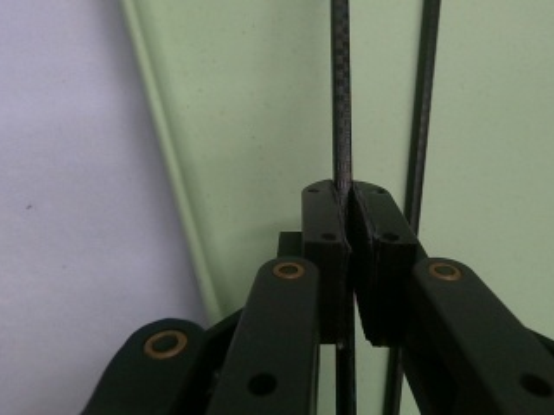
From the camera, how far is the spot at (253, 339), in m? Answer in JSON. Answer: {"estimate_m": 0.057}
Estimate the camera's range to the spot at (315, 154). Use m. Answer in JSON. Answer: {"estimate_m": 0.128}
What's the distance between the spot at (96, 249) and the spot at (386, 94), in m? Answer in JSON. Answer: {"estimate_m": 0.113}
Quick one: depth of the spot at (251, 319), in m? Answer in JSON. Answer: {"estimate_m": 0.061}
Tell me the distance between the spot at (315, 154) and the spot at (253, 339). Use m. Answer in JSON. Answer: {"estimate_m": 0.083}
